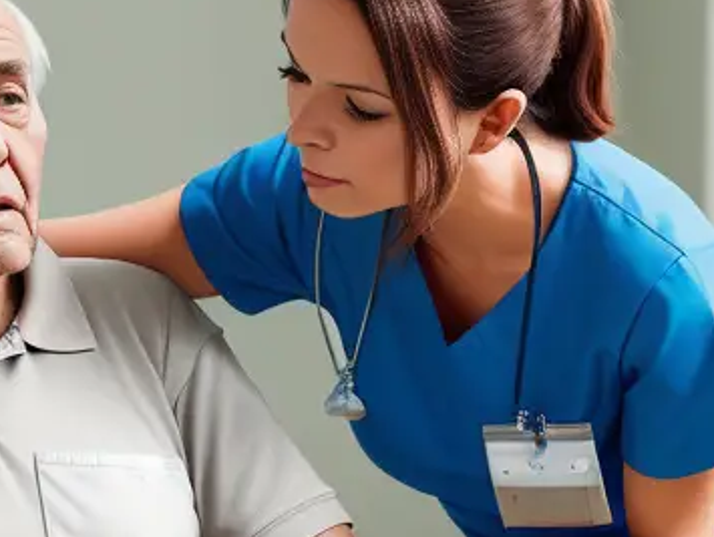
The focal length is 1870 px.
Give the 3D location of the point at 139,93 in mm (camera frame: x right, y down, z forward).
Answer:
(-455, -367, 3922)

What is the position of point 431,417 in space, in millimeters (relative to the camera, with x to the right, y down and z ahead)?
(75, 150, 1895)

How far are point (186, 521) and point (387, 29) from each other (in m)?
0.51

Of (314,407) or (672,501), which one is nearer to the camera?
(672,501)

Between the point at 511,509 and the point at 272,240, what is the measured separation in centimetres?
40

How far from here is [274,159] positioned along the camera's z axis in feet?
6.63

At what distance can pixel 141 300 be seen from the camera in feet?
6.20

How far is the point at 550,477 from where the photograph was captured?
1.79m

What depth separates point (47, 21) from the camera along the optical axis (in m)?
3.87

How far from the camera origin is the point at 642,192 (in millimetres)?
1803

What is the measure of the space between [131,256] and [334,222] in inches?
9.6

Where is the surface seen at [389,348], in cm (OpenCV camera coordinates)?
(3, 8, 190)

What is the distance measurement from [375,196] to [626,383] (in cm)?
31

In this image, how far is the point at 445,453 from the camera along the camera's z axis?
74.8 inches

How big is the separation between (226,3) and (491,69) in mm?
2353

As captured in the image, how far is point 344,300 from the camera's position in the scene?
1.95 meters

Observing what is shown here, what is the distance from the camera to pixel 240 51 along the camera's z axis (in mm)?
3972

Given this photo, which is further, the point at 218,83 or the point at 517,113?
the point at 218,83

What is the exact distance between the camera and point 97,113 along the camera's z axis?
3900 mm

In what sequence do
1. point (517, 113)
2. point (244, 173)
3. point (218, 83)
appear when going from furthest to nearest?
1. point (218, 83)
2. point (244, 173)
3. point (517, 113)

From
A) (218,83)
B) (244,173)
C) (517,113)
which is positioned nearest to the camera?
(517,113)

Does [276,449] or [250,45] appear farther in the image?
[250,45]

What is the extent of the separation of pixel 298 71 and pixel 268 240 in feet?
1.06
